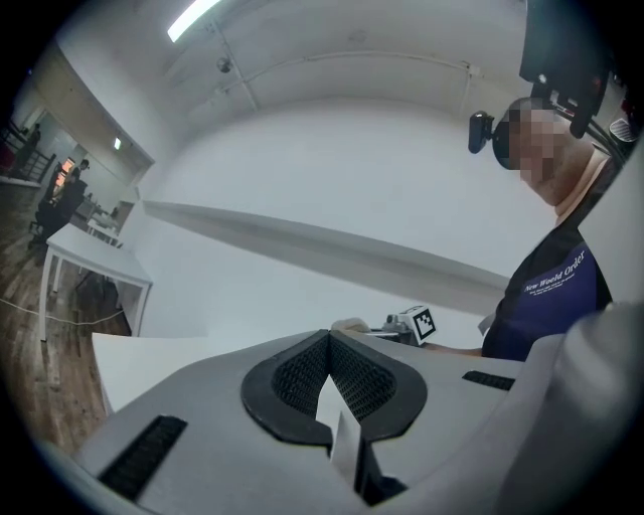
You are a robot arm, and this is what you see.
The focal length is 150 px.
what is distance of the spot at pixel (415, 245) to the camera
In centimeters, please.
roughly 58.4 centimetres

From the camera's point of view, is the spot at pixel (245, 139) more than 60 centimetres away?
yes

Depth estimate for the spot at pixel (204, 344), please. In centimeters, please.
roughly 62.9 centimetres

